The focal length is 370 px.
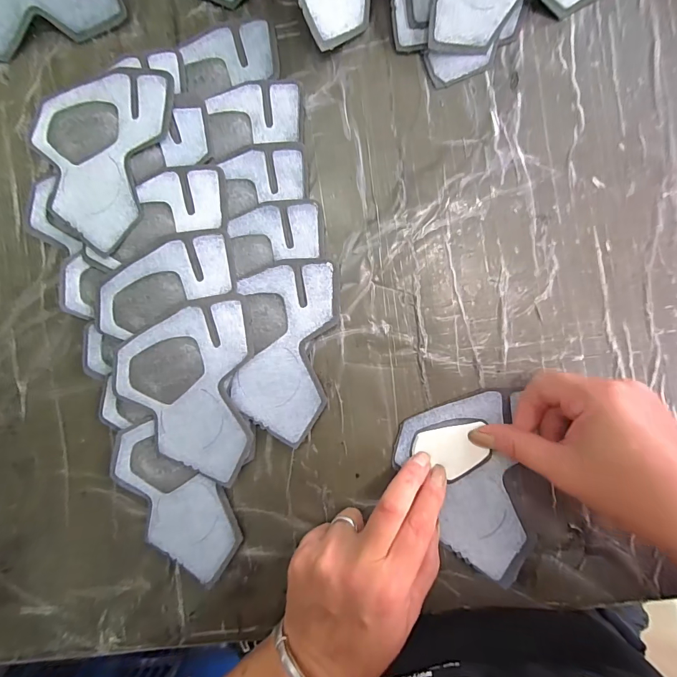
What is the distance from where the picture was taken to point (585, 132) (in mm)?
266

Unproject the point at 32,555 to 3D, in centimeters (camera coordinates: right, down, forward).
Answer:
(-23.1, 16.4, 28.1)

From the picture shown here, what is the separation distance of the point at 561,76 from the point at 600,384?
221 millimetres

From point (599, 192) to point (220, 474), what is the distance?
34.0 cm

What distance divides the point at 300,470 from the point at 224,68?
1.008 feet

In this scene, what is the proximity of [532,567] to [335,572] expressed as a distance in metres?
0.148

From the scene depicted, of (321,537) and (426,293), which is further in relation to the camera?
(426,293)

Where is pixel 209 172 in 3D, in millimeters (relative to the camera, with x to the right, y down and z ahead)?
(-96, -123, 275)

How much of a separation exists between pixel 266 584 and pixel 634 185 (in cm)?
39.2

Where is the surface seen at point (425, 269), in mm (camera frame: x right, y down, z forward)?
(64, -51, 273)

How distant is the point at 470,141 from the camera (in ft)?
0.888

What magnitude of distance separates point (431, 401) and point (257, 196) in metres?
0.199

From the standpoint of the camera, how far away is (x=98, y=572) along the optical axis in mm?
277

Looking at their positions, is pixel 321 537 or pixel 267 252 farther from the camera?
pixel 267 252

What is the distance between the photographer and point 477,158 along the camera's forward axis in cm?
27.0

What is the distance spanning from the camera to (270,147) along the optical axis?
27.6 centimetres

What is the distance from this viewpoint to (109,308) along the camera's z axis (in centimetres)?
27.8

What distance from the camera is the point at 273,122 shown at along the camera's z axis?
27.7cm

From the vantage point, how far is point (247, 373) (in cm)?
27.5

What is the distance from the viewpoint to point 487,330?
27.0 centimetres
